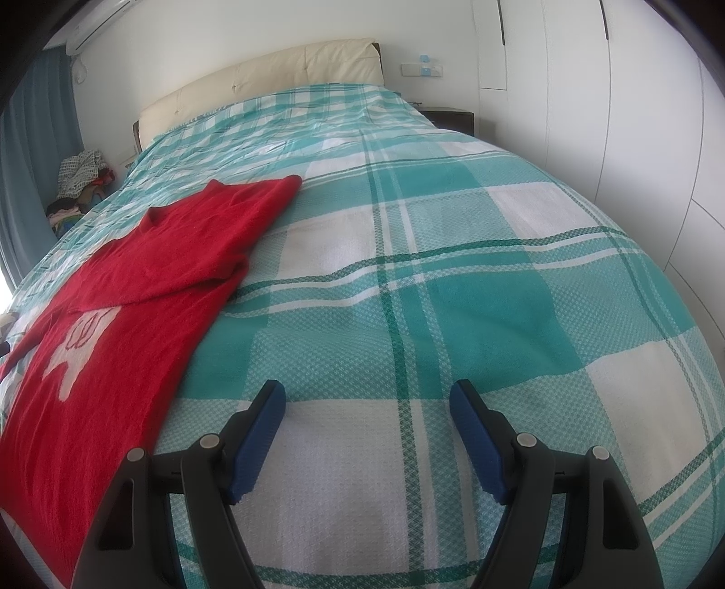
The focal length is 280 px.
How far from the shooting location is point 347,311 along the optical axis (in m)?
0.156

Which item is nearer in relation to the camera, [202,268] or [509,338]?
[509,338]

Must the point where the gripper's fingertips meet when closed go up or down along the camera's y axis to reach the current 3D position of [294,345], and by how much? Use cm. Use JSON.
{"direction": "up", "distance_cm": 2.0}

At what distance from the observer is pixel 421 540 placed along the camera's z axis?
0.239 feet

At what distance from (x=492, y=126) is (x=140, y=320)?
183.1cm

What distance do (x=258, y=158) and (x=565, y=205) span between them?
57.4 centimetres

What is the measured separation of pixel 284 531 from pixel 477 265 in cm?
16.4

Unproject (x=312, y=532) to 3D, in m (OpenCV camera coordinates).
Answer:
(-0.019, 0.079, 0.077)

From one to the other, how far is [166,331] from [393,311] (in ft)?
0.487

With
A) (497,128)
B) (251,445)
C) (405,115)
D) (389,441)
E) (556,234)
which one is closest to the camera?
(251,445)

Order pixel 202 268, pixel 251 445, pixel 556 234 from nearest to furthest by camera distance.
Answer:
1. pixel 251 445
2. pixel 556 234
3. pixel 202 268

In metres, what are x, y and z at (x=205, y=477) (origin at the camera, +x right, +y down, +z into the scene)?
(-0.041, 0.042, 0.054)

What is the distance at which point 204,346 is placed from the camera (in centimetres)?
14.4

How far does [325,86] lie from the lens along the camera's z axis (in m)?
1.056

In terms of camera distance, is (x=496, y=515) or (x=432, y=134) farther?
(x=432, y=134)

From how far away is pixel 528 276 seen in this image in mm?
143

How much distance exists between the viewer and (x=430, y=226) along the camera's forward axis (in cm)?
18.6

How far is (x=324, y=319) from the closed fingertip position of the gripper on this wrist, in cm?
4.8

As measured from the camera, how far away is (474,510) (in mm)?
79

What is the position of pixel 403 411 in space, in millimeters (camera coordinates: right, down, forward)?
(16, 40, 108)

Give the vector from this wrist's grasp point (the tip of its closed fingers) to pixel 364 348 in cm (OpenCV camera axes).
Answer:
(-0.2, -2.0, 0.4)

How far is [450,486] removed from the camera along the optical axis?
0.283 ft

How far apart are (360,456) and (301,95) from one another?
1.495 meters

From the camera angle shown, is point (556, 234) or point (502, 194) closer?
point (556, 234)

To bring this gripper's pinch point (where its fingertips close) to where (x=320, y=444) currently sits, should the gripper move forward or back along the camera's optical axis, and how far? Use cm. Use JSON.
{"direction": "back", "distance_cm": 2.7}

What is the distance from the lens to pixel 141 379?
0.123 m

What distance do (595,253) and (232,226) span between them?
11.46 inches
